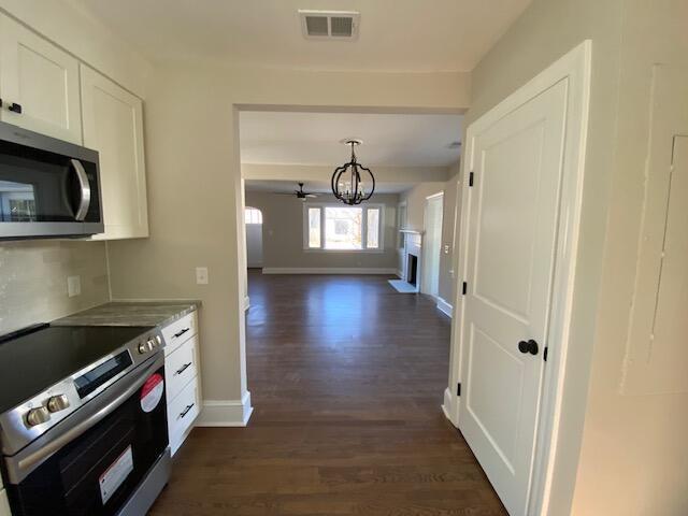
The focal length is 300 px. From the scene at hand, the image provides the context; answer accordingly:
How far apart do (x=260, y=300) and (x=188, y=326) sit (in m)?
3.98

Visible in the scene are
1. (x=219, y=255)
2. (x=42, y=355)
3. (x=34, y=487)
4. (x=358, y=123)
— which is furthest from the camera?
(x=358, y=123)

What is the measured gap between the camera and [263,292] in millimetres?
6535

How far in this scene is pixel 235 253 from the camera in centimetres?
208

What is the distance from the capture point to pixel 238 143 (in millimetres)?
2115

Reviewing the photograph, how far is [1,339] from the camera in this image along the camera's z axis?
1.42m

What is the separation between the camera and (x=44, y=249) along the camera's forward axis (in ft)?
5.43

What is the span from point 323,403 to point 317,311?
107 inches

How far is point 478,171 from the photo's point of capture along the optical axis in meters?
1.88

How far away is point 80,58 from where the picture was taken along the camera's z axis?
57.4 inches

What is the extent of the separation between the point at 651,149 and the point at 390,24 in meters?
1.26

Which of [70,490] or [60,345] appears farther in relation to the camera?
[60,345]

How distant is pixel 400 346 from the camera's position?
12.1 feet

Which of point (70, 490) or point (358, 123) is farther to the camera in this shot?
point (358, 123)

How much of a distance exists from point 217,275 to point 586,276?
79.2 inches

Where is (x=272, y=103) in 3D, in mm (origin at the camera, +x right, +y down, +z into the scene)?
(-468, -1009, 1984)

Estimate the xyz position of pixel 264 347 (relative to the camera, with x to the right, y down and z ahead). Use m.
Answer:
(-0.94, 1.07, 3.61)

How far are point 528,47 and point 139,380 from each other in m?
2.41

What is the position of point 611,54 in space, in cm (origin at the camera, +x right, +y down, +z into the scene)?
(88, -67, 100)

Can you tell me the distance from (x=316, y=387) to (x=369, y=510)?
122cm

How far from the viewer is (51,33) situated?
1.31 metres

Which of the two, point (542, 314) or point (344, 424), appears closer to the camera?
point (542, 314)

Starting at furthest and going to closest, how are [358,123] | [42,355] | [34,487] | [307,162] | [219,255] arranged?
[307,162]
[358,123]
[219,255]
[42,355]
[34,487]
